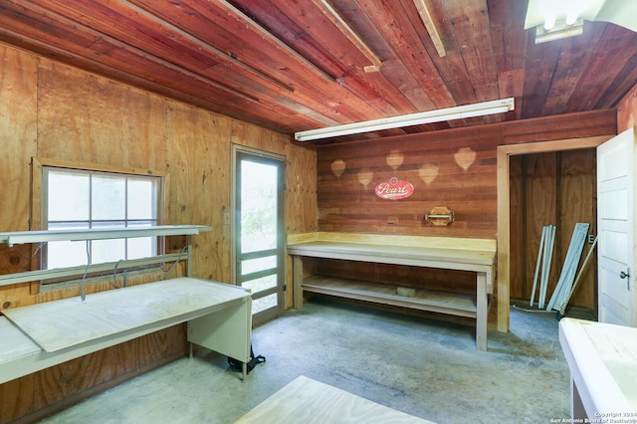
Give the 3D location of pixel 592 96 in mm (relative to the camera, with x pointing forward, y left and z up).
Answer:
(2734, -2403, 1016)

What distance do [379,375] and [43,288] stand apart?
2608 millimetres

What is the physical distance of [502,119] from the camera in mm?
3498

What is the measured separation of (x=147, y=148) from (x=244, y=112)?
1.03 m

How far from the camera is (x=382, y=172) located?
4379mm

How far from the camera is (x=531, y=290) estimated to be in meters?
4.66

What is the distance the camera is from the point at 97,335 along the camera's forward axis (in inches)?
64.9

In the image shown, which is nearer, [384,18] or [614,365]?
[614,365]

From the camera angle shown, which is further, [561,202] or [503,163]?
[561,202]

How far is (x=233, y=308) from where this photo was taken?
2596 mm

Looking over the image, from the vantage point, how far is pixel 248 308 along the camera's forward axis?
254 cm

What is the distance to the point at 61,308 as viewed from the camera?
2.03 m

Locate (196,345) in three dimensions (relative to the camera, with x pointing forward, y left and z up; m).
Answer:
(3.03, 1.18, -1.30)

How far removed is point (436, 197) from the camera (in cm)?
400

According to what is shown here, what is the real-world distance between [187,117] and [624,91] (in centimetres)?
384

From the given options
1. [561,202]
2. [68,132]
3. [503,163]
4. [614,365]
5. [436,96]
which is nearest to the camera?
[614,365]

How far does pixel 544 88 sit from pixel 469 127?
3.92 ft

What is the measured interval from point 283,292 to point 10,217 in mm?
2849

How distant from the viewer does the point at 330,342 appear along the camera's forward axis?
3287 mm

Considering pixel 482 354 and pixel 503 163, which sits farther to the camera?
pixel 503 163

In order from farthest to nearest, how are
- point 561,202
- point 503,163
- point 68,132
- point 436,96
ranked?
point 561,202 → point 503,163 → point 436,96 → point 68,132

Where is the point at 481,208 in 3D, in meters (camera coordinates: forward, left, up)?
(3.72, -1.94, 0.04)

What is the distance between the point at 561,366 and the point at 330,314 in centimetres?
245
